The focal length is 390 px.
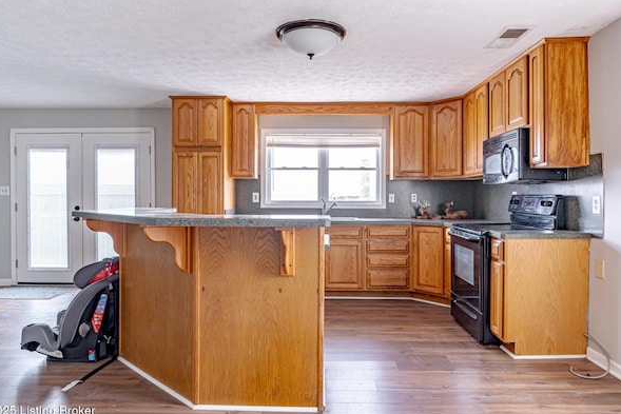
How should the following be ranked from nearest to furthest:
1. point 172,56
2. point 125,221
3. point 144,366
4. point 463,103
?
point 125,221 → point 144,366 → point 172,56 → point 463,103

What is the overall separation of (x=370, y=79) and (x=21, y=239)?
4624mm

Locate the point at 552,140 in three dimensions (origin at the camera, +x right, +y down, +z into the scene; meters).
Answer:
(1.67, -0.46, 2.71)

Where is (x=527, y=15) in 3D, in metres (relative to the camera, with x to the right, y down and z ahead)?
(1.31, -1.16, 2.36)

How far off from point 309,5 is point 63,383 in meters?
2.61

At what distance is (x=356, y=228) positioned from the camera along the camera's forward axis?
4301 mm

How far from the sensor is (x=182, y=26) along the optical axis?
2.53 metres

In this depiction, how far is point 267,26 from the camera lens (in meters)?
2.52

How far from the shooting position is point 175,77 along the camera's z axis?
11.7ft

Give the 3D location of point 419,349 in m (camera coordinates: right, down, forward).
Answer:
(0.79, 1.03, 2.86)

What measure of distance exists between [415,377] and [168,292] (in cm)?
155

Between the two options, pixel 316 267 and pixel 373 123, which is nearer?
pixel 316 267

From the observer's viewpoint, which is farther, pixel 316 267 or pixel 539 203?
pixel 539 203

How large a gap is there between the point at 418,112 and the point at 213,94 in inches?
88.7

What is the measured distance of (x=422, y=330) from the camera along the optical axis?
3.29 m

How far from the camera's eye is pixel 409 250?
14.1 ft

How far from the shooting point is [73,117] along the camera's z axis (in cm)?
489

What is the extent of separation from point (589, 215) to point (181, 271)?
8.78 feet

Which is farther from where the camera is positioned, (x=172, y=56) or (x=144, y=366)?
(x=172, y=56)

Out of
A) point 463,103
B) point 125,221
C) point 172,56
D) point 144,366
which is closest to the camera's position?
point 125,221

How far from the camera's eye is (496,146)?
333 centimetres

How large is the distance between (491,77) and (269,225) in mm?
2770

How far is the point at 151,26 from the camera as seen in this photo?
2538mm
